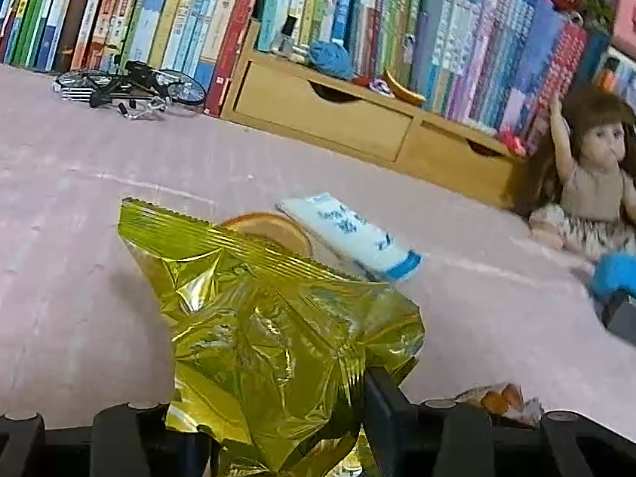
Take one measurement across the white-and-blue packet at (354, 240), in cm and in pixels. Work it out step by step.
Real size ~ 12.1 cm
Edge pixels: (291, 198), (409, 276)
Size in the image = sqrt((409 - 291)**2 + (276 - 198)**2) = 141 px
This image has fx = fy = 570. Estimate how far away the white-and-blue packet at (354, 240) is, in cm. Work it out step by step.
Depth = focal length * real size / size in the image = 570 * 12.1 / 141 = 48.9 cm
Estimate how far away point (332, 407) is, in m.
0.133
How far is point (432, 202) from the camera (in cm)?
68.4
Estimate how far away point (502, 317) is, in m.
0.445
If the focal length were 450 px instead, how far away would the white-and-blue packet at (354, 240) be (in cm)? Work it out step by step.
Depth = focal length * real size / size in the image = 450 * 12.1 / 141 = 38.6 cm
